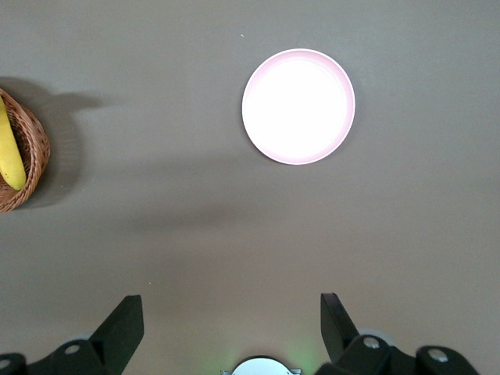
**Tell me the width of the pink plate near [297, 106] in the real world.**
Approximately 19.9 centimetres

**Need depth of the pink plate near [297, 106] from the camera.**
Approximately 54.0 centimetres

